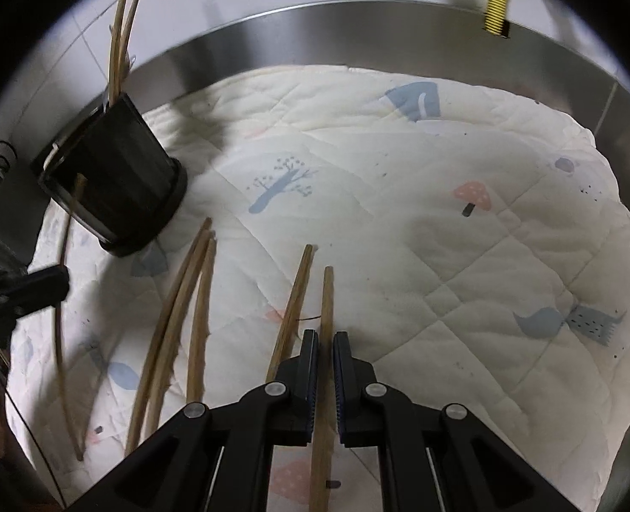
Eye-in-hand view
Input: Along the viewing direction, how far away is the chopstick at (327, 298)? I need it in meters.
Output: 0.140 meters
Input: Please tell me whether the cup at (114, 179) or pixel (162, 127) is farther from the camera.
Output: Pixel (162, 127)
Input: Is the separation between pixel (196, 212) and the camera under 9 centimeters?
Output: Nope
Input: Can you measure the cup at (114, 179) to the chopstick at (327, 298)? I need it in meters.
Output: 0.174 meters
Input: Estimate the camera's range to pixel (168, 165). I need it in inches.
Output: 7.8 inches
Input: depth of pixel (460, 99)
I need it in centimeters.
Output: 17.0 centimeters
